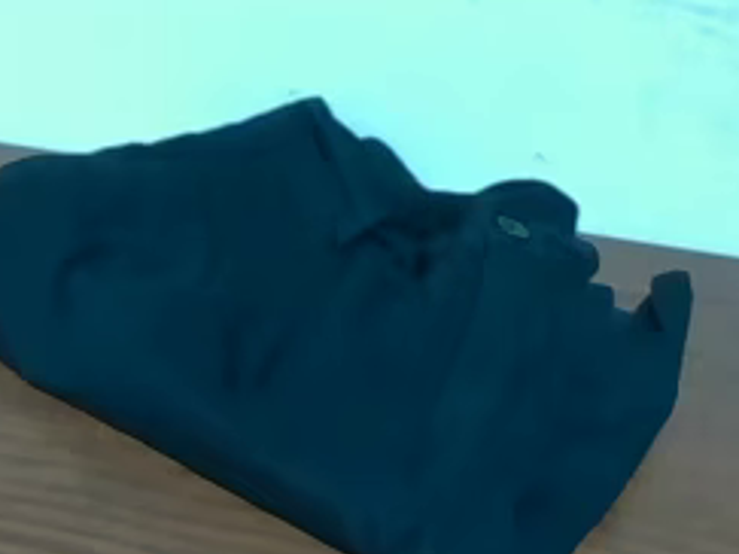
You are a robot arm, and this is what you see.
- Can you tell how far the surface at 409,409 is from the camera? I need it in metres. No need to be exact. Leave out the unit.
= 0.38
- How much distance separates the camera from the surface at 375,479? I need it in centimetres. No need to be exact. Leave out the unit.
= 34
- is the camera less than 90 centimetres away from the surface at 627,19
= yes
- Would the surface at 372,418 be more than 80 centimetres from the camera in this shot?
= no
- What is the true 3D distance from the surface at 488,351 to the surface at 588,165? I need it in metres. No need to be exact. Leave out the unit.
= 0.23
